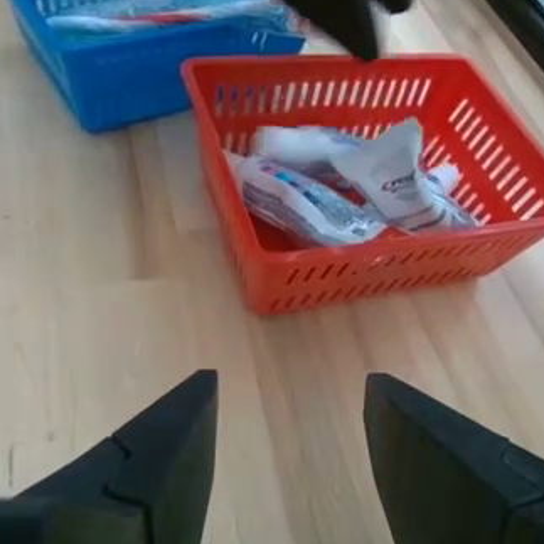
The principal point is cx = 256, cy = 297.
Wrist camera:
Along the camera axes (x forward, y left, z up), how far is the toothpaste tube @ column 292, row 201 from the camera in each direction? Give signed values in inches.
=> (9.2, -0.7, 1.6)
